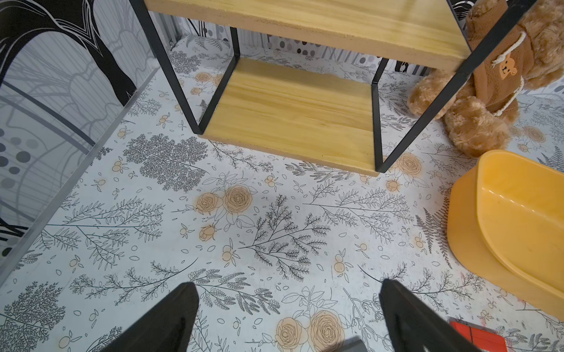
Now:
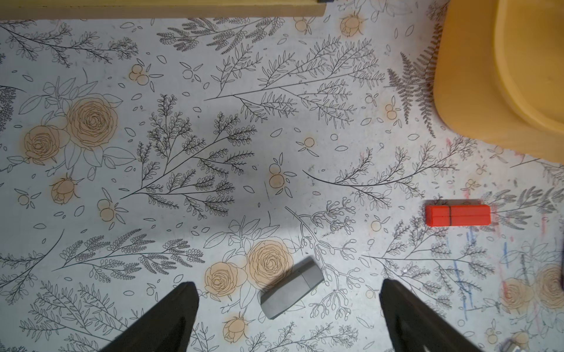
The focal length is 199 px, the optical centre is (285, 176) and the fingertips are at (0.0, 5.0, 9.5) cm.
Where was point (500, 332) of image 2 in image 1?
out of view
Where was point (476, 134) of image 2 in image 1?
[481, 273]
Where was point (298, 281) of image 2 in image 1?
out of view
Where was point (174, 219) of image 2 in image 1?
[267, 273]
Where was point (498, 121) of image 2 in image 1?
[492, 266]
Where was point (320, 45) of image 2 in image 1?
[373, 191]
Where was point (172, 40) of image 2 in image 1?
[292, 169]
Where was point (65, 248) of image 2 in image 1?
[193, 271]
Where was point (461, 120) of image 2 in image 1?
[468, 260]
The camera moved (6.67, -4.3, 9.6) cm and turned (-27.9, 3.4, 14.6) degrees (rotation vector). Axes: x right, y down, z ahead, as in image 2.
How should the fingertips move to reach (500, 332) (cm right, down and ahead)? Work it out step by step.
In image 1: out of view, so can't triangulate
Depth by eye ≈ 17.4 cm
Right of the camera ≈ 18.9 cm
Down from the camera ≈ 12.9 cm
Offset = (right, down, depth) − fingertips = (18.9, 12.9, 17.4) − (0.0, 5.0, 9.5) = (18.9, 7.9, 7.9) cm
Would the fingertips close on that exact spot? no
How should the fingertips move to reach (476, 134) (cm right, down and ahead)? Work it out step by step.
In image 1: (481, 273)
Lens distortion: small, but non-square pixels can throw off triangulation
Depth by eye ≈ 16.0 cm
Right of the camera ≈ 15.4 cm
Down from the camera ≈ -3.2 cm
Offset = (right, down, depth) − fingertips = (15.4, -3.2, 16.0) − (0.0, 5.0, 9.5) = (15.4, -8.2, 6.5) cm
Would the fingertips close on that exact spot? no
